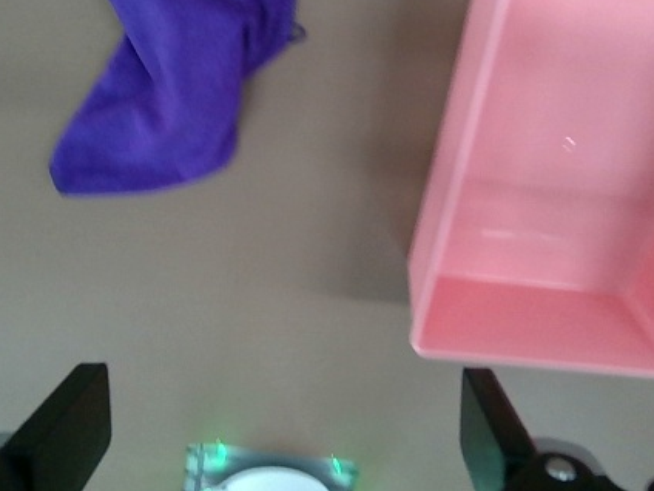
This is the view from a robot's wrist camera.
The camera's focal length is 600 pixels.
[request] sideways + vertical offset from gripper axis to the pink bin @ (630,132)
[reply] 268 mm right, then 45 mm up.
[request] How far is it, along the gripper's heading, from the fingertips to the pink bin?
[reply] 345 mm.
